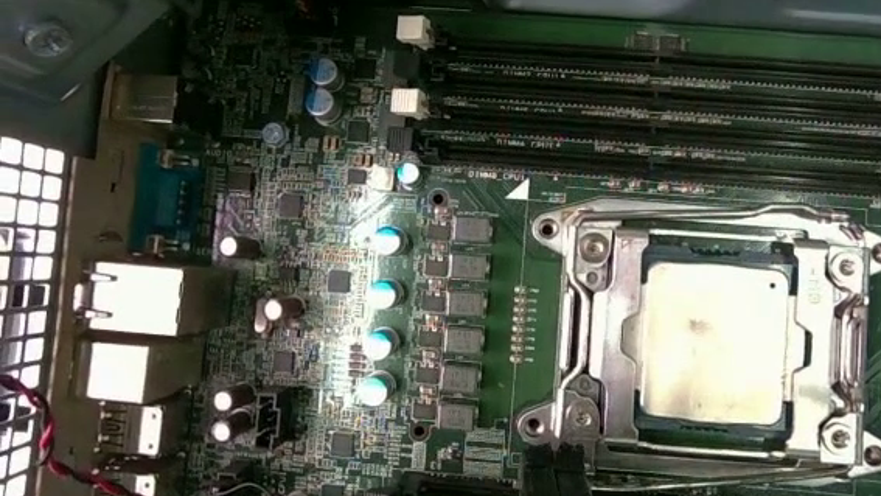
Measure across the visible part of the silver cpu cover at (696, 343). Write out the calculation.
Real size: about 8.2 cm
Opposite edges: (559, 339), (864, 349)
Size in pixels = sqrt((864 - 559)^2 + (349 - 339)^2) = 305 px
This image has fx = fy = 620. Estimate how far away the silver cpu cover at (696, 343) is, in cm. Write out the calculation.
Depth = focal length * real size / size in pixels = 620 * 8.2 / 305 = 16.7 cm
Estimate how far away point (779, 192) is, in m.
0.174
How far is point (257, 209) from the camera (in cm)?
18.0
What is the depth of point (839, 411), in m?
0.165
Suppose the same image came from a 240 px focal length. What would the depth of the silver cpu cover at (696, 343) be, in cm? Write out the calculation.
Depth = focal length * real size / size in pixels = 240 * 8.2 / 305 = 6.5 cm
